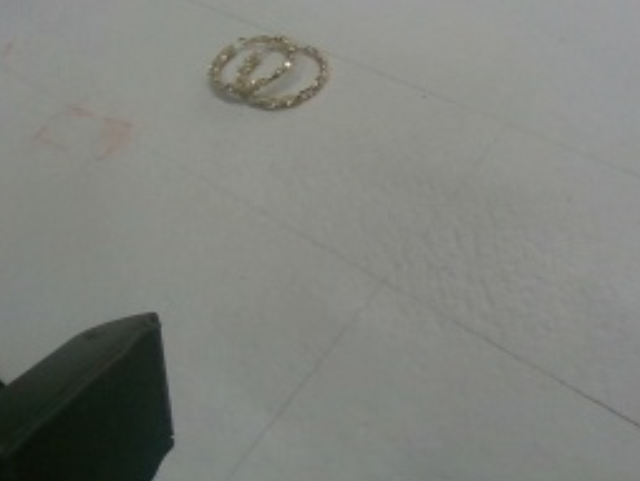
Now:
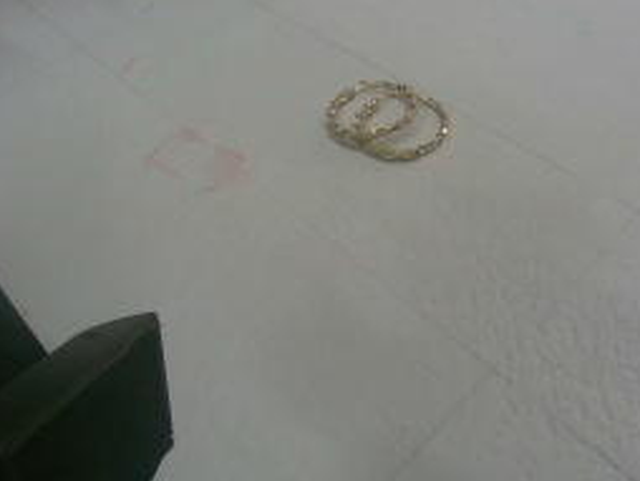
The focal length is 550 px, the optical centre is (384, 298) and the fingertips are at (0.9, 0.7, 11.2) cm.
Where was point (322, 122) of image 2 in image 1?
[205, 82]
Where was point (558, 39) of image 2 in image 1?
out of view
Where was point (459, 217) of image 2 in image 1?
[343, 151]
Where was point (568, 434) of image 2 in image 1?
[455, 326]
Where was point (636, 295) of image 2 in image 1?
[509, 198]
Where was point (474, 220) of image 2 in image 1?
[357, 151]
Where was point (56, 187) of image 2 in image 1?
out of view
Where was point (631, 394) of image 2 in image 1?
[510, 283]
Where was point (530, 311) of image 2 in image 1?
[414, 225]
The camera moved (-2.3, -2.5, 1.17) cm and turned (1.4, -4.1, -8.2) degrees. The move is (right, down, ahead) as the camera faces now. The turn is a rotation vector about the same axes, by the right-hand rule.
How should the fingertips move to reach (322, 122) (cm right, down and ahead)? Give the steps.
In image 1: (205, 82)
Lens distortion: small
With the camera's turn undone = (205, 82) rotated by (-1.4, 4.1, 8.2) degrees = (279, 81)
Shift in x = 279 - 322 = -43 px
Pixels from centre = 279 - 384 = -105 px
Depth = (focal length × move right - pixels from centre × move ahead) / shift = (550 × (-2.3) - (-105) × 1.17) / (-43) = (-1265 - (-122.85)) / (-43) = -1142.15 / (-43) = 26.6 cm
Right of the camera = (x - centre x) × depth / focal length = (322 - 384) × 26.6 / 550 = -3.0 cm
Down from the camera = (y - centre y) × depth / focal length = (122 - 298) × 26.6 / 550 = -8.5 cm
Offset = (right, down, depth) - fingertips = (-3.0, -8.5, 26.6) - (0.9, 0.7, 11.2) = (-3.9, -9.2, 15.4) cm
Between the fingers? no
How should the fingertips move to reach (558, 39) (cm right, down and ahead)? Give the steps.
In image 1: out of view, so can't triangulate
Depth ≈ 28.2 cm
Right of the camera ≈ 9.0 cm
Down from the camera ≈ -13.5 cm
Offset = (right, down, depth) - fingertips = (9.0, -13.5, 28.2) - (0.9, 0.7, 11.2) = (8.1, -14.2, 17.0) cm
Between the fingers? no
